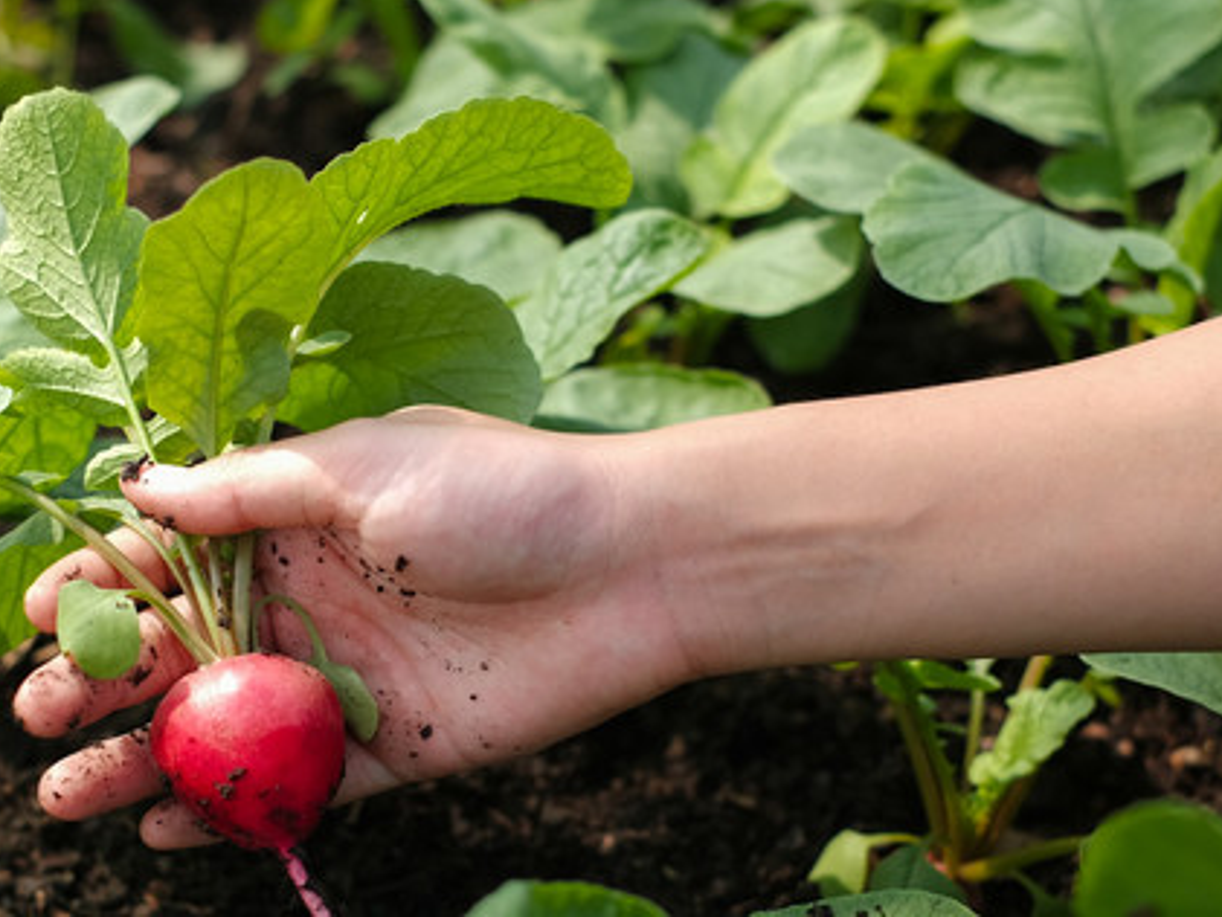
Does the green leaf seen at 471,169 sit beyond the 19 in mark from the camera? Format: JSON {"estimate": true}
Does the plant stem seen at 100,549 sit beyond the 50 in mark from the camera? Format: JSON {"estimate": false}
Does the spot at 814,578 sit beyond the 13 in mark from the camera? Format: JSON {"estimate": true}
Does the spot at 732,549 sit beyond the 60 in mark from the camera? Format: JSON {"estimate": false}
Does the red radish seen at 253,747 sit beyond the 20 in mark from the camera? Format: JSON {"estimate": true}
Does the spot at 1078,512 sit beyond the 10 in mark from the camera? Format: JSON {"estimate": true}
